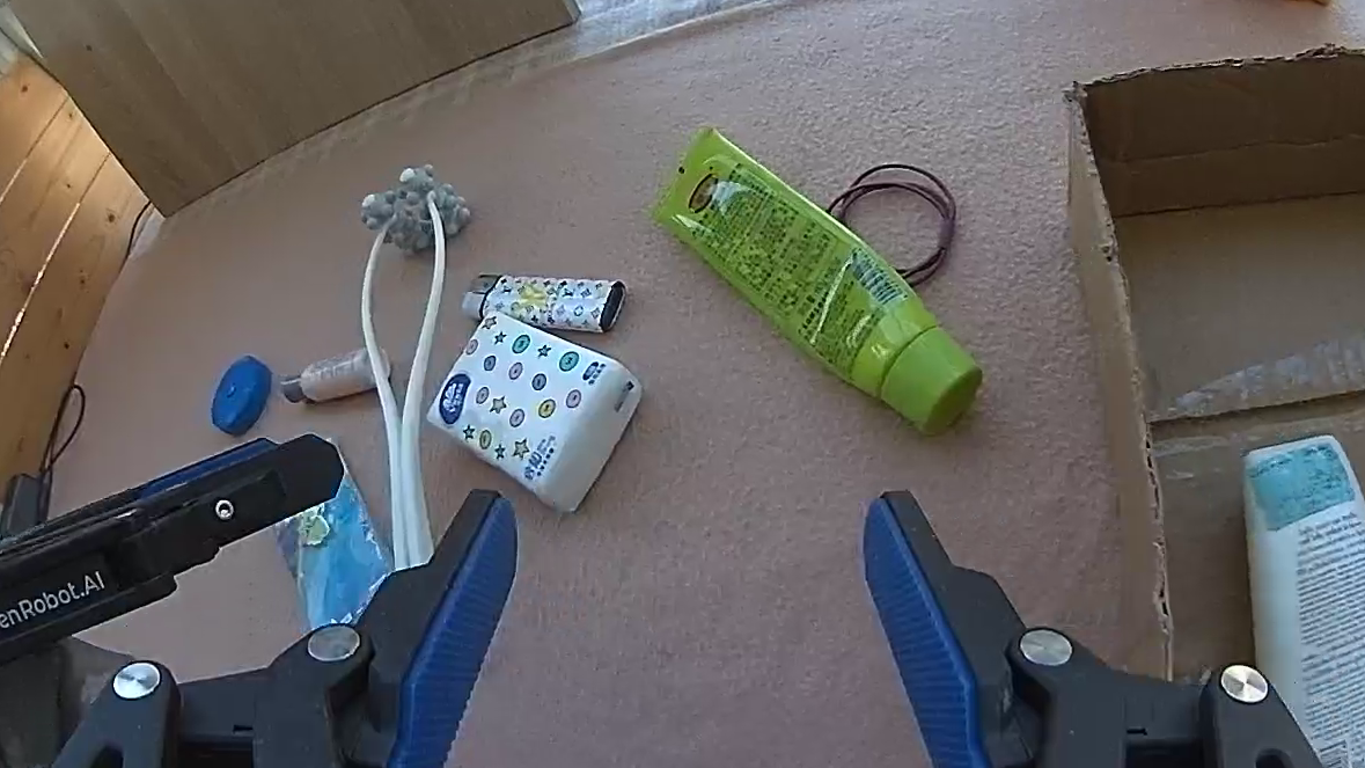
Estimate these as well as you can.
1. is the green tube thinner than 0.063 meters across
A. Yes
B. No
A
